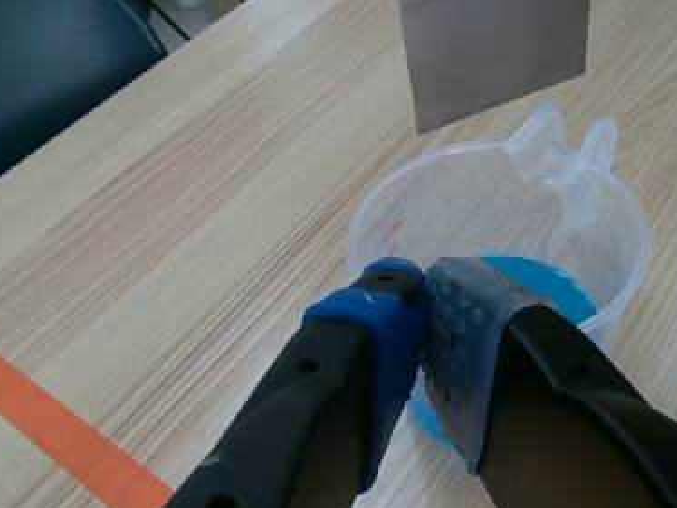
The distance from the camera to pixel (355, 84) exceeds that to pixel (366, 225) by 8.4 inches.
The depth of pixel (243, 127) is 17.5 inches.
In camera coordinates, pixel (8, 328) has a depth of 14.0 inches.
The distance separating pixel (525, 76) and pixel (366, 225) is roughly 3.5 inches.
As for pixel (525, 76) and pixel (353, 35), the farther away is pixel (353, 35).
